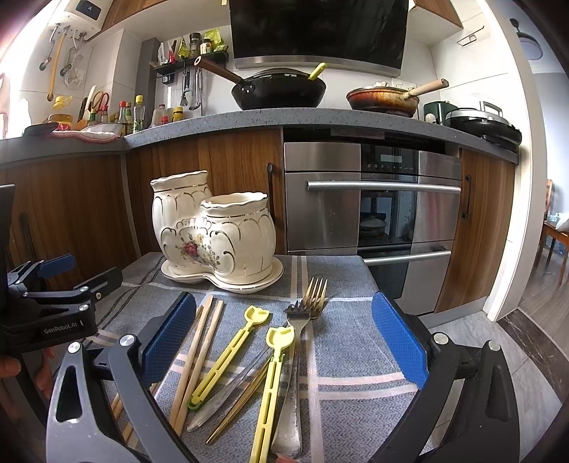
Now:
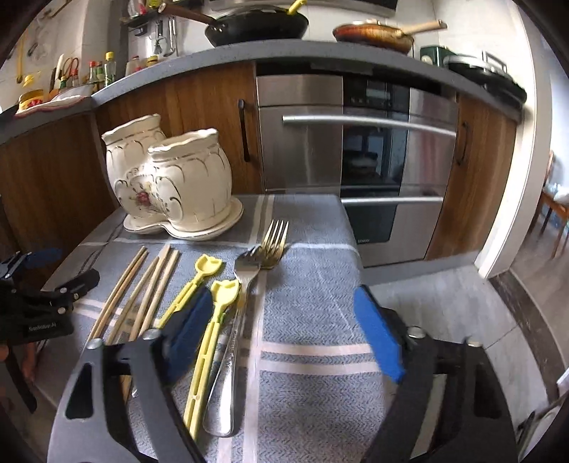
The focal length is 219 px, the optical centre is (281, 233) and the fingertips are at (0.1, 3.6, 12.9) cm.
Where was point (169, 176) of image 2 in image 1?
[226, 232]
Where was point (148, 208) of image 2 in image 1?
[194, 258]
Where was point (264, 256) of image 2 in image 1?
[309, 308]
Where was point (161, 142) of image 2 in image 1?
[211, 198]
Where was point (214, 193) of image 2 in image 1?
[264, 251]
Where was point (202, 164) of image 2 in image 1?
[256, 225]
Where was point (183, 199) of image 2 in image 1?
[236, 254]
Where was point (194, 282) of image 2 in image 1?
[246, 329]
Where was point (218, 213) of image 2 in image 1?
[264, 269]
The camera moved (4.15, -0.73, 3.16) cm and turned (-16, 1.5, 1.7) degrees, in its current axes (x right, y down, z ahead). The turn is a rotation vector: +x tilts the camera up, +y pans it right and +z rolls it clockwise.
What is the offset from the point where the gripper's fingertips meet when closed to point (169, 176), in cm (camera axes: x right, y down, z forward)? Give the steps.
In image 1: (226, 232)
Lens distortion: too large to triangulate
Depth by eye: about 18.5 cm
Right of the camera: about -10.7 cm
Down from the camera: about -5.4 cm
Offset = (right, down, depth) - fingertips = (-10.7, -5.4, 18.5) - (0.1, 3.6, 12.9) = (-10.8, -9.0, 5.6) cm
Between the fingers? no
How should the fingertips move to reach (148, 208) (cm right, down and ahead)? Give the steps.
In image 1: (194, 258)
Lens distortion: too large to triangulate
Depth by eye: about 22.9 cm
Right of the camera: about -16.2 cm
Down from the camera: about -3.1 cm
Offset = (right, down, depth) - fingertips = (-16.2, -3.1, 22.9) - (0.1, 3.6, 12.9) = (-16.3, -6.7, 10.0) cm
Between the fingers? no
